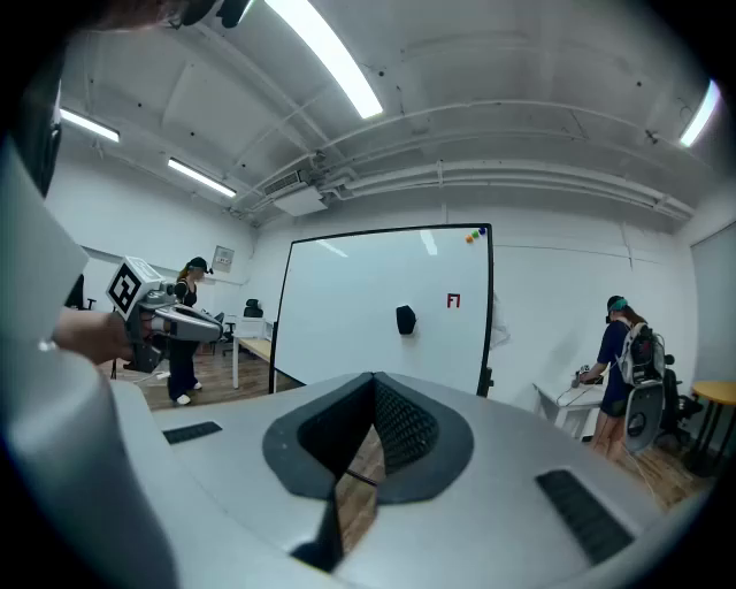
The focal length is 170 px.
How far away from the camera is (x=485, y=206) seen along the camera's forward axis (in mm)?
1822

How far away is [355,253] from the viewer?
0.914 meters

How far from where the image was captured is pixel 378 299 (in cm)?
80.8

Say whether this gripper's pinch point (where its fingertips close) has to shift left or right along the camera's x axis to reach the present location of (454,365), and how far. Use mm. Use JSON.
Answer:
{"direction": "right", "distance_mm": 339}

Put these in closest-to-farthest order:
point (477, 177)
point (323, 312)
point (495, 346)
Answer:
point (495, 346)
point (323, 312)
point (477, 177)

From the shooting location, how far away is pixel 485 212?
181.7 centimetres

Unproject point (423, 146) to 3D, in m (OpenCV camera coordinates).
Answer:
(0.710, -1.909, 1.867)

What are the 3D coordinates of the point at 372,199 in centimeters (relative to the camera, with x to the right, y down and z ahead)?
(2.6, -147.5, 263.8)

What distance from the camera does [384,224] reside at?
8.021 ft

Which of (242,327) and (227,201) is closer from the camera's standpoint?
(242,327)

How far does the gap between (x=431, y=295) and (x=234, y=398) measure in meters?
2.553

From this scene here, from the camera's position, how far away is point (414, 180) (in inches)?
74.03

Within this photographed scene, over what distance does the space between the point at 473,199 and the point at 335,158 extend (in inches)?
79.54

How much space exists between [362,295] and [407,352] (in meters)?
0.344

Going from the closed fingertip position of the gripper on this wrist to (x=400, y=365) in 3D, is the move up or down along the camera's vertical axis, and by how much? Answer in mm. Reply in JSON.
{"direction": "down", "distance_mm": 272}

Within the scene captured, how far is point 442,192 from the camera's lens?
2.110 m

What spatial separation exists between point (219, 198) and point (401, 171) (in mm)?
4161

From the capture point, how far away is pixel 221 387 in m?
1.761

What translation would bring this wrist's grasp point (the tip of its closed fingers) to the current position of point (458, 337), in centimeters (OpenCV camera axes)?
(35.2, 13.4, 51.9)

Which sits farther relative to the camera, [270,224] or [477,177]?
[270,224]

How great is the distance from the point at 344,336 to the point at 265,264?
3864mm

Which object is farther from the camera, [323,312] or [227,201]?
[227,201]

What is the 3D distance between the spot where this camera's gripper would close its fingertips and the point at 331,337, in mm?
837

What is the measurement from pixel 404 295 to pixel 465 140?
2.399m

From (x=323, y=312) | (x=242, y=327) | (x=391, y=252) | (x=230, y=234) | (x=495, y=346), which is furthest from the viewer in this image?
(x=230, y=234)

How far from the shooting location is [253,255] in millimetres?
4149

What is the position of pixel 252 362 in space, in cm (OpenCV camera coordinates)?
(-222.0, 137.5, 275.7)
